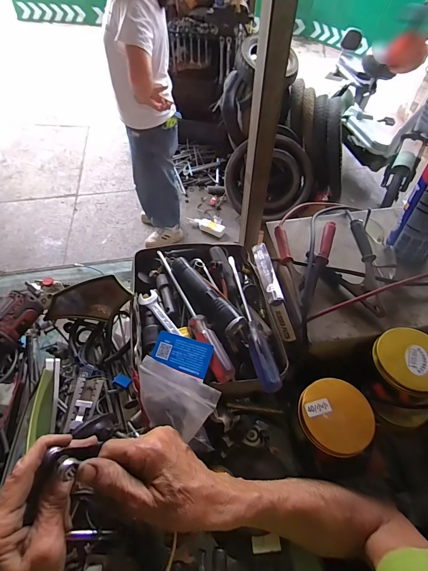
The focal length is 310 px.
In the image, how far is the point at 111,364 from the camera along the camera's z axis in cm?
44.8

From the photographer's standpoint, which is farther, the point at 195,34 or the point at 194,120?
the point at 194,120

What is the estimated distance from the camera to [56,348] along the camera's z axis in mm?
467

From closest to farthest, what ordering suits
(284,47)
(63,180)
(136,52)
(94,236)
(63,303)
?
1. (284,47)
2. (63,303)
3. (136,52)
4. (94,236)
5. (63,180)

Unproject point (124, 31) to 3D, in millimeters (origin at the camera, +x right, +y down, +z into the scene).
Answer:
(-299, -853, 1042)

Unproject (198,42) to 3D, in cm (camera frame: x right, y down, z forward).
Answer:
(-10.5, -167.7, 214.4)

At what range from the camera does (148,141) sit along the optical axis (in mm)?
1455

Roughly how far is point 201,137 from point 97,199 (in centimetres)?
101.3

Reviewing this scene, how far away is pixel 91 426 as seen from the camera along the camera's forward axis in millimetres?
311

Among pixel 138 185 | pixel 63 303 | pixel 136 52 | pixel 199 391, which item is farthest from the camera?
pixel 138 185

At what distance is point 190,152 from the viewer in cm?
263.1

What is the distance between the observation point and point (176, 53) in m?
2.230

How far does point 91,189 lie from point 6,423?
2.300 m

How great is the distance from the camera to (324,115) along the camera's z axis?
207.8 centimetres

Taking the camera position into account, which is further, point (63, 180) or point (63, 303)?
point (63, 180)

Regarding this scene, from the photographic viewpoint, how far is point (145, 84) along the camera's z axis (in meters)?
1.128

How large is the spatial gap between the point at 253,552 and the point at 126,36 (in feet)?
4.521

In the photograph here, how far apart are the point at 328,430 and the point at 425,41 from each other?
110.37 inches

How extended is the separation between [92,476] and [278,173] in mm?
2278

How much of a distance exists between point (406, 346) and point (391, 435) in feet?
0.714

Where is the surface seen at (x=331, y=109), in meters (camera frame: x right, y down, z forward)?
(0.801, -1.203, 2.120)

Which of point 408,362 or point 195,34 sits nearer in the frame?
point 408,362

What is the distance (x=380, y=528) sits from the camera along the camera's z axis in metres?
0.321
